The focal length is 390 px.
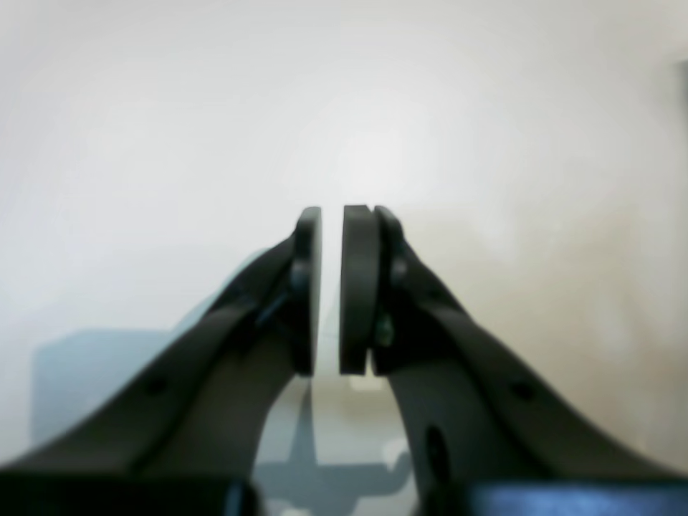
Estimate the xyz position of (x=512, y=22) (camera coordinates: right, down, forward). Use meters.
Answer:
(0.080, -0.111, 0.183)

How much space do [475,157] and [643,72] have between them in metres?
0.11

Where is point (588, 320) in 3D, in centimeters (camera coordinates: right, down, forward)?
(11.7, 3.0, 18.3)

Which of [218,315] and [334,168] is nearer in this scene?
[218,315]

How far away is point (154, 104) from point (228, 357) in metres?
0.13

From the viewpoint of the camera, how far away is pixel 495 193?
17.8 centimetres

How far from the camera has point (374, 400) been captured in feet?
0.54

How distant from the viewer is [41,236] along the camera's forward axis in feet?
0.48

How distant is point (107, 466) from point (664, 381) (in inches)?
9.29

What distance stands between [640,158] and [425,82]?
11.7 cm

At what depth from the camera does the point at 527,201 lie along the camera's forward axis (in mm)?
180

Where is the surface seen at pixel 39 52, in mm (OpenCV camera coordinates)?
(-115, -78, 148)

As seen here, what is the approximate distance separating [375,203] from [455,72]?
0.07 m

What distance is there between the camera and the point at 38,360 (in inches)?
5.67

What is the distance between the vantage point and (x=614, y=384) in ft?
0.60

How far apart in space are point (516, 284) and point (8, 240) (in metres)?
0.21

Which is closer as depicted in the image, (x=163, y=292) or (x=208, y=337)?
(x=208, y=337)

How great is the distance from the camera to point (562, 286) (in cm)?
18.2

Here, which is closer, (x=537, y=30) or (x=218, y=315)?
(x=218, y=315)

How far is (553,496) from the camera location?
0.127ft

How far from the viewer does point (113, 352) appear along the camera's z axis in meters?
0.15
